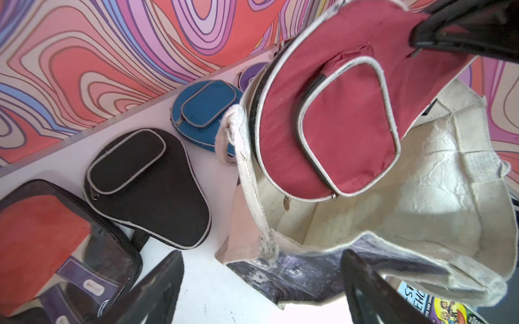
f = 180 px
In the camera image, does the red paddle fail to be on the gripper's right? Yes.
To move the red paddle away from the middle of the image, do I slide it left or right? Left.
